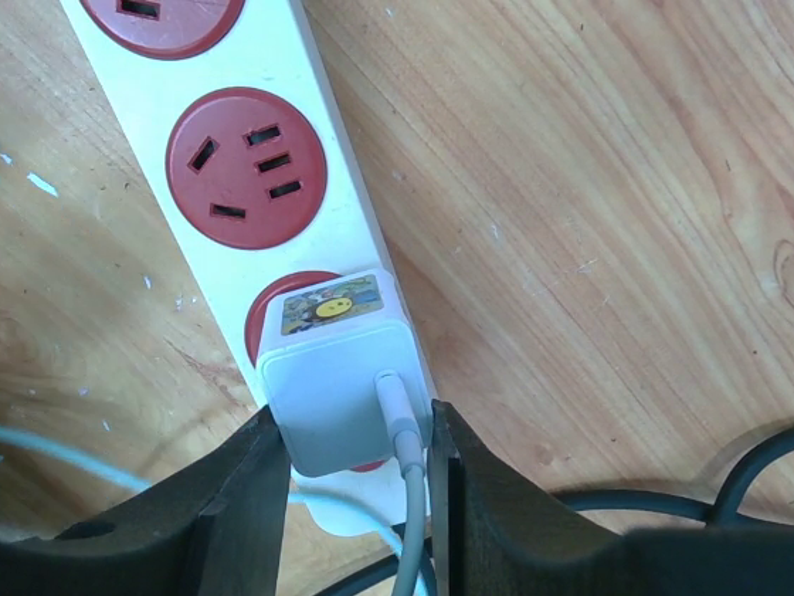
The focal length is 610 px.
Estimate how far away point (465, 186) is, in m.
0.172
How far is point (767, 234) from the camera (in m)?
0.180
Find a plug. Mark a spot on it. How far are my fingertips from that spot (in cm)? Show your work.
Where the fingertips would meet: at (360, 417), depth ≈ 14.9 cm
Plug: at (342, 355), depth ≈ 12.3 cm
Ahead = object depth - fingertip depth = 12.3 - 14.9 = -2.6 cm
Right of the fingertips ≈ -0.3 cm
Down from the fingertips ≈ -1.6 cm
Total distance = √(ahead² + right² + down²) = √((-2.6)² + (-0.3)² + (-1.6)²) = 3.1 cm
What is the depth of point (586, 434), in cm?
20.8
